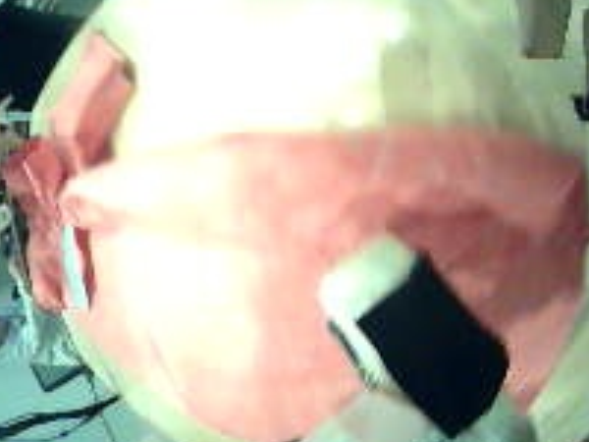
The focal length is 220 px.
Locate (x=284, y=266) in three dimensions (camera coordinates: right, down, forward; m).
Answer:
(-0.004, 0.018, 0.087)

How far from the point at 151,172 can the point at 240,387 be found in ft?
0.425

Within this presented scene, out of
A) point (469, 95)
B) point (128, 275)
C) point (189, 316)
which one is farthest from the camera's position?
point (128, 275)

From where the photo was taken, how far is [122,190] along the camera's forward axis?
0.215 feet

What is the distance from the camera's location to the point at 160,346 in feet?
0.438

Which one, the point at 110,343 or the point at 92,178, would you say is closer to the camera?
the point at 92,178

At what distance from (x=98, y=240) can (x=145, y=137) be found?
0.108 meters

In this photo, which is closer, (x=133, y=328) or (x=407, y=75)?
(x=407, y=75)

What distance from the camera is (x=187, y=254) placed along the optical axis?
0.358 ft

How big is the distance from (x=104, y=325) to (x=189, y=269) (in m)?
0.157

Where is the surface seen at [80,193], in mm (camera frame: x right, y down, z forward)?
(-101, -13, 77)

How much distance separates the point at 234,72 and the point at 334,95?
0.054 meters

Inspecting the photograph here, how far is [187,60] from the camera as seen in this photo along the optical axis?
10.4 cm

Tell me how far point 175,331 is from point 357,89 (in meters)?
0.169

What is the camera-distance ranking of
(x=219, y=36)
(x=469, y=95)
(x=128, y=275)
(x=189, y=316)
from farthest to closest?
(x=128, y=275) > (x=189, y=316) > (x=219, y=36) > (x=469, y=95)

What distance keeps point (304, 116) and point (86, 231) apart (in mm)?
221

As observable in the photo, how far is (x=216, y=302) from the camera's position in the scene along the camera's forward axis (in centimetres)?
10.7

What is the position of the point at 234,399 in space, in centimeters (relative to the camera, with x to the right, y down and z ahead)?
(-3.9, 11.8, 11.8)

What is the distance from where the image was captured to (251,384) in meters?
0.110

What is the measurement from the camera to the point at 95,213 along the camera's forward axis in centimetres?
11.8

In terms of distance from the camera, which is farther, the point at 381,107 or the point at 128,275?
the point at 128,275

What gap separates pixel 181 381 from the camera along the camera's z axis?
0.443 feet

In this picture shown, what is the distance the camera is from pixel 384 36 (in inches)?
2.78
